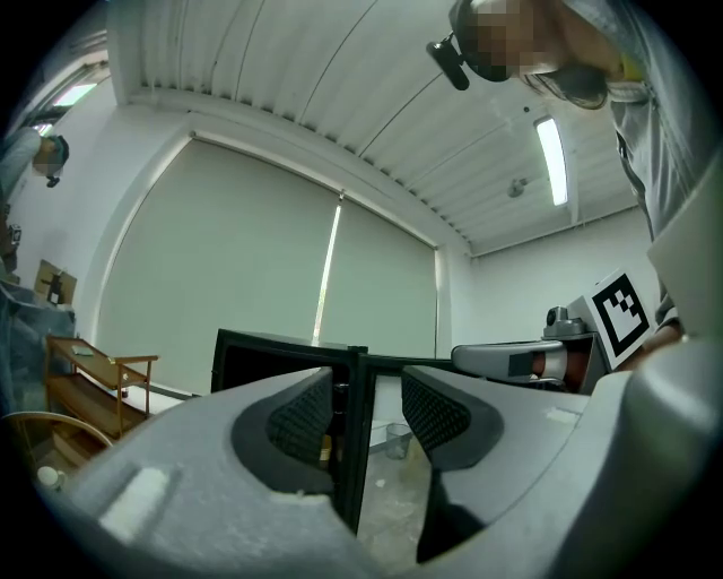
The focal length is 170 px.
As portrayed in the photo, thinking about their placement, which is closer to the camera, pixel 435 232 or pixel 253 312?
pixel 253 312

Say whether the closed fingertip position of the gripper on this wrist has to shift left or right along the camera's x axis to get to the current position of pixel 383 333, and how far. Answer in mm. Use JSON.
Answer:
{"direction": "right", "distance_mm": 209}

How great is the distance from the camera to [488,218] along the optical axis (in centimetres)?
221.7

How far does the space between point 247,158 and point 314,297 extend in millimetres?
1524

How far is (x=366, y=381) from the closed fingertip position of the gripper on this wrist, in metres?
0.277

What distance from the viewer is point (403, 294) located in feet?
6.794

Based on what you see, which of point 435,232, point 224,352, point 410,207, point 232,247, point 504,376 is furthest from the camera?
point 435,232

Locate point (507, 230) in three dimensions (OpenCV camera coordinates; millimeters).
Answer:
(2468, -960, 2331)

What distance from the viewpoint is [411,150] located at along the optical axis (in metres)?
1.500

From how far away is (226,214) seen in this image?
1.107 metres

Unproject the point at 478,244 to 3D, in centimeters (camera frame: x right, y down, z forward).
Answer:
(221.7, -79.8, 288.6)

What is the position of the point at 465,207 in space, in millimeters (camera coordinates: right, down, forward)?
(1483, -1139, 2127)

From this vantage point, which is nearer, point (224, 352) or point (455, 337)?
point (224, 352)

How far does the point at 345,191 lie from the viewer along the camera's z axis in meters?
1.772

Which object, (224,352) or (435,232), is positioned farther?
(435,232)

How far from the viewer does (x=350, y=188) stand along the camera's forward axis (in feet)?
5.668

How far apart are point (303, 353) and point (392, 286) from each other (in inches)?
66.30

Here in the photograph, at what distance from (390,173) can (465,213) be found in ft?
4.289

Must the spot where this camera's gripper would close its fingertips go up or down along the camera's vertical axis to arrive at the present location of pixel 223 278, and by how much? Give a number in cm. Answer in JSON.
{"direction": "up", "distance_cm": 10.8}

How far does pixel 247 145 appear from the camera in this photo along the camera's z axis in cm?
116.6

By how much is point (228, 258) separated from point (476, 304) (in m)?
3.648

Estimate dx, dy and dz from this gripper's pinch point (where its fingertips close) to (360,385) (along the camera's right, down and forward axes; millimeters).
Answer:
(-13, 160, 228)

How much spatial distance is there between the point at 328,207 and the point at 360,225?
0.418 metres

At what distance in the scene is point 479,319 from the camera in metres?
2.740

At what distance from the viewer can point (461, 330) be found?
7.855ft

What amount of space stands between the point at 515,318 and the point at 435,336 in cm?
151.1

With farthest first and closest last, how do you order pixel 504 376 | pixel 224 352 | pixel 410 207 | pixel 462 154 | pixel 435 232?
pixel 435 232, pixel 410 207, pixel 462 154, pixel 224 352, pixel 504 376
